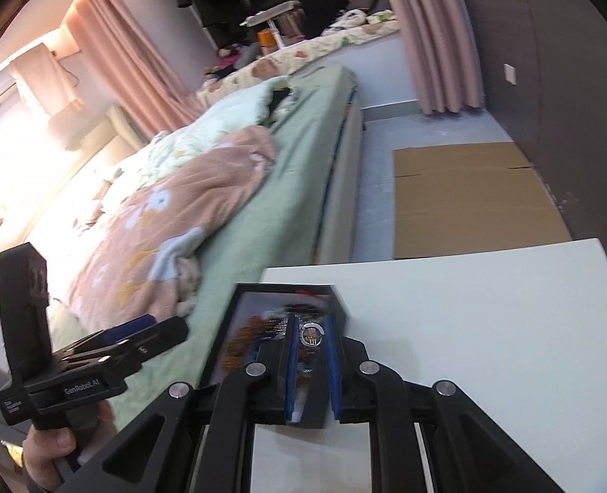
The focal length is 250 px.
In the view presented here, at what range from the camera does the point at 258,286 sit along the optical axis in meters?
0.25

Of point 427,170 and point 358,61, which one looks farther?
point 358,61

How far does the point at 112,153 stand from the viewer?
5.602ft

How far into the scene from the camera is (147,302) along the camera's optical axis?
0.32 metres

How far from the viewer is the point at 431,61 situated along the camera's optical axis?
0.97m

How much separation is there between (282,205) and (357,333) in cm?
28.5

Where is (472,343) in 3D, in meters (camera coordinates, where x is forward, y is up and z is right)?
(0.175, -0.085, 0.150)

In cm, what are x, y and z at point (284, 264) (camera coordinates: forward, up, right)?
(40.2, -2.8, -3.0)

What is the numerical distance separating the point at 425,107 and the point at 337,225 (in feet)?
3.79

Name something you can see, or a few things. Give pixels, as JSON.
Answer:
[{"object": "small silvery ring", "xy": [312, 336]}]

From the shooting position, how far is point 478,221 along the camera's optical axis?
2.398 feet

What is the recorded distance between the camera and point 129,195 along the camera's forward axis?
0.95m

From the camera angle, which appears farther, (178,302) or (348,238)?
(348,238)

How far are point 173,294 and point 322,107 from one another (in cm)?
70.7

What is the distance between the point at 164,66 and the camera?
1.35 meters

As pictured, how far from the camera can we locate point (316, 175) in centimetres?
56.9

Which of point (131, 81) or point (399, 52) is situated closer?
point (399, 52)

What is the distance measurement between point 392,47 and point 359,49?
20.5 centimetres
